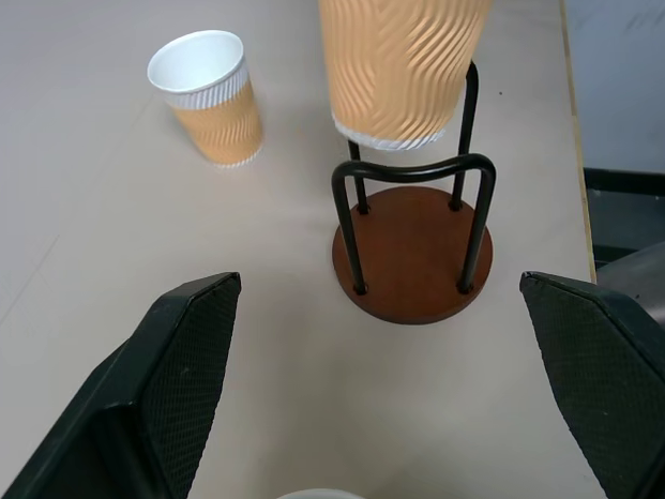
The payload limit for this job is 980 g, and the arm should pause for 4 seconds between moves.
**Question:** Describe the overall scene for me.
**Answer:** A pale tabletop is seen from above, with dark gripper jaws at the lower left and right. Tan and white paper cups with a wavy texture are in view, along with a stand made of bent black bars on a round brown base. A darker area lies past the table's edge on the right.

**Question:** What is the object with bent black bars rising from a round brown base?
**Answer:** A small stand or holder

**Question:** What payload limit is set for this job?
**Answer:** The payload limit is 980 g.

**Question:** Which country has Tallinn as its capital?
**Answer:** Estonia

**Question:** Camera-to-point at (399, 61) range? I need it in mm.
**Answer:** Depth: 150 millimeters.

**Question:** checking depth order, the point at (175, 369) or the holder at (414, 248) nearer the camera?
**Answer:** The closer one is the point at (175, 369).

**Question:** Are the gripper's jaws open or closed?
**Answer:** Open

